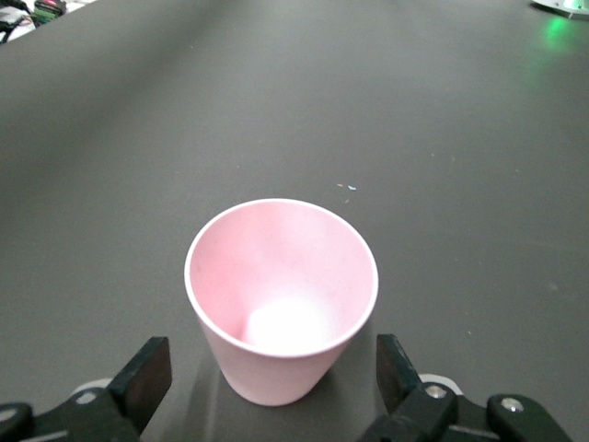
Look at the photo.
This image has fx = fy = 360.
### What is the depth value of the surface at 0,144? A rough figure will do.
0.30 m

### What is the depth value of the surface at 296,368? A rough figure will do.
0.12 m

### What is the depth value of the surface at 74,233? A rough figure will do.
0.24 m

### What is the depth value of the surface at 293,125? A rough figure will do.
0.37 m

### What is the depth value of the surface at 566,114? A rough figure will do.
0.46 m

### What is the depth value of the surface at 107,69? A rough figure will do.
0.42 m

